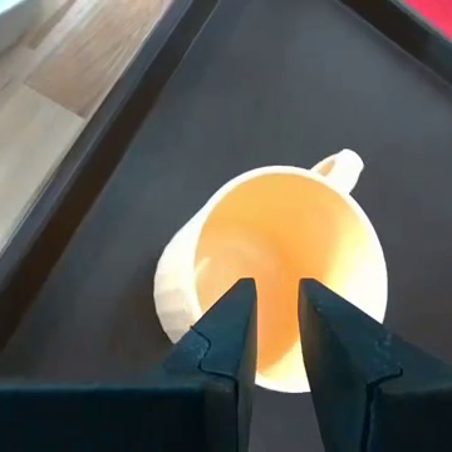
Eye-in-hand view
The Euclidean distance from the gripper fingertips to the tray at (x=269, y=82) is 22 centimeters.
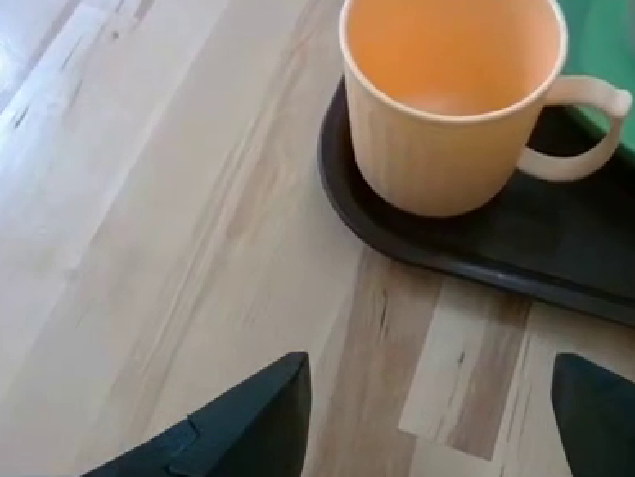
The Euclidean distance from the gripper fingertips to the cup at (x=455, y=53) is 19 centimeters.
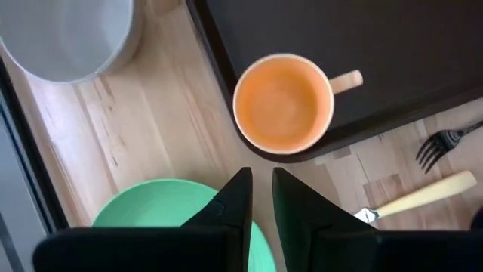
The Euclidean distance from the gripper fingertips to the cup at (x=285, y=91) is 20 centimeters.
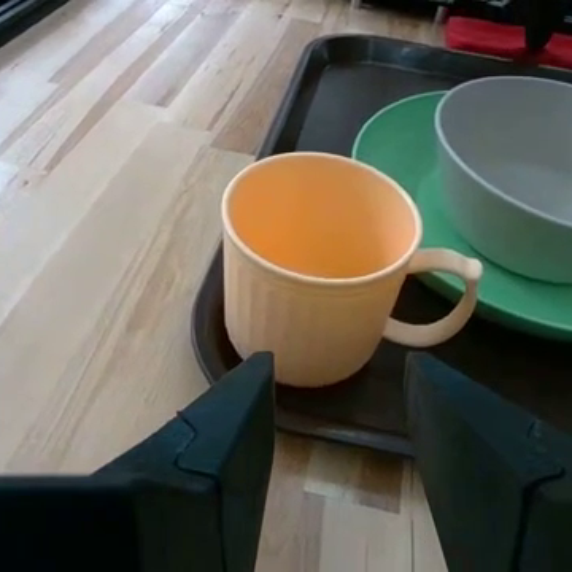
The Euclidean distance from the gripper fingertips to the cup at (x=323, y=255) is 17 centimeters.
